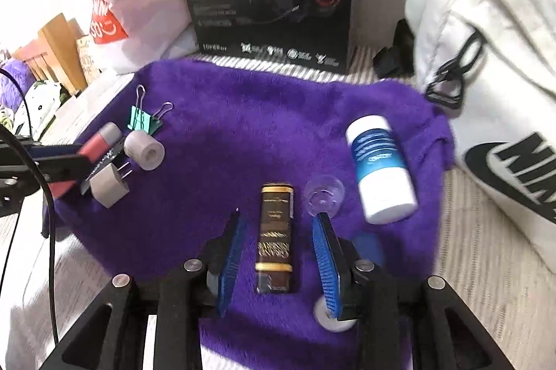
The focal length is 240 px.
**For a viewer looking at a mirror reflection of this photo, which item sits on the right-hand side, the dark gold-trimmed tube at (x=275, y=236) or the blue-and-white bottle at (x=380, y=173)?**
the dark gold-trimmed tube

**Starting at the dark gold-trimmed tube at (x=275, y=236) in the picture, which horizontal direction leads away from the blue-and-white bottle at (x=380, y=173), right or left?**
left

**Ranking the objects by how close they appear to the image's bottom edge, closest first, does the blue-and-white bottle at (x=380, y=173) rank above the dark gold-trimmed tube at (x=275, y=236)?**
no

